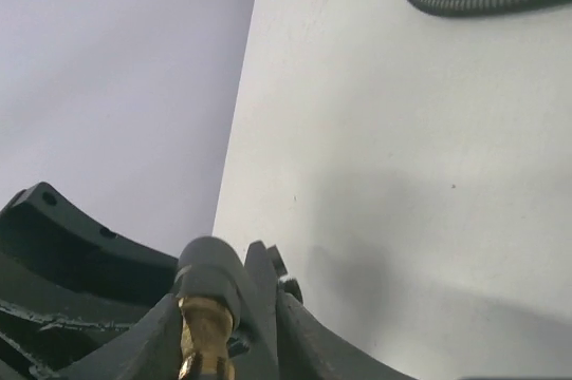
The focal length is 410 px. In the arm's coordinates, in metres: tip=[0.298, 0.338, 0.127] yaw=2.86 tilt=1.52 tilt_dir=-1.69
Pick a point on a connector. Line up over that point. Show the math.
Connector: at (204, 337)
Spot straight below the gripper: (477, 332)
Offset right in the image: about -0.002 m
Offset up in the image: about -0.014 m
Image right, in the arm's axes = (cos(yaw), sin(yaw)) = (cos(2.86), sin(2.86)) = (-0.961, 0.278)
Image up, in the arm's axes = (-sin(yaw), cos(yaw)) = (-0.278, -0.961)
Move = offset right * image right + offset up * image up = -0.002 * (-0.961, 0.278) + (-0.014) * (-0.278, -0.961) = (0.006, 0.013) m
New position = tip + move = (0.298, 0.338) + (0.006, 0.013) = (0.304, 0.351) m
Distance to move = sqrt(0.006^2 + 0.013^2) = 0.014 m
Lined up to begin with (within 0.02 m)? 0.014 < 0.02, so yes
